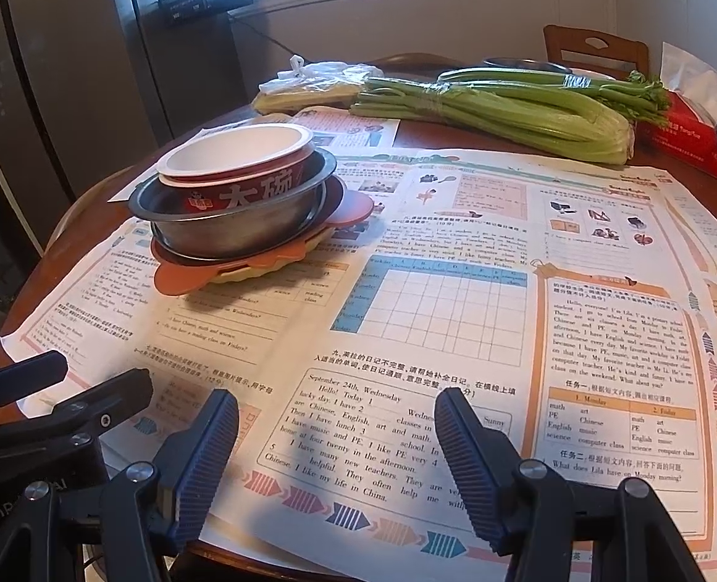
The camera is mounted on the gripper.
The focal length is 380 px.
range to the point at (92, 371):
21.0 centimetres.
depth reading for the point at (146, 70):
77.7 centimetres.
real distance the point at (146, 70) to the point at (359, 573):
112.0 centimetres.
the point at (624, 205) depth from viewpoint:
28.8 centimetres.
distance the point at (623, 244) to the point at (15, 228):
199.9 centimetres.
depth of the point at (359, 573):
11.8 centimetres.
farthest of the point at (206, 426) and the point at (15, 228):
The point at (15, 228).
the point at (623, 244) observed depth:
24.3 centimetres.
